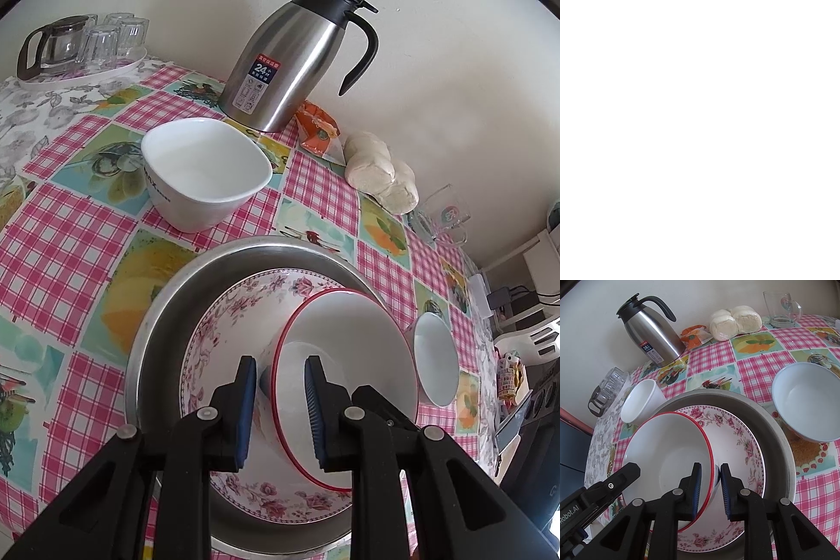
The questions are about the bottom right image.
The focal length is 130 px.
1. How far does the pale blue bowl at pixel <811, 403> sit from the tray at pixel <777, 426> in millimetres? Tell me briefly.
Somewhere around 85 millimeters.
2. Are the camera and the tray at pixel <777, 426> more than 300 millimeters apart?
no
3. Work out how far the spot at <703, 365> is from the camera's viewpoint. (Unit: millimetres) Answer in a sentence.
It's 308 millimeters away.
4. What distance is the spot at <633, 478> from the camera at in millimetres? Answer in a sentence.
The camera is 113 millimeters from the spot at <633, 478>.
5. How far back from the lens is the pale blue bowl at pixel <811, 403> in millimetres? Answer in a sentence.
The pale blue bowl at pixel <811, 403> sits about 131 millimeters away.
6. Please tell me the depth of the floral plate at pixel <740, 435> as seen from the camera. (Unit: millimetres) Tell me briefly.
Close to 138 millimeters.
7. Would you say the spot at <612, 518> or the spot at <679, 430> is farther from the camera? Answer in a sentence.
The spot at <612, 518> is deeper.
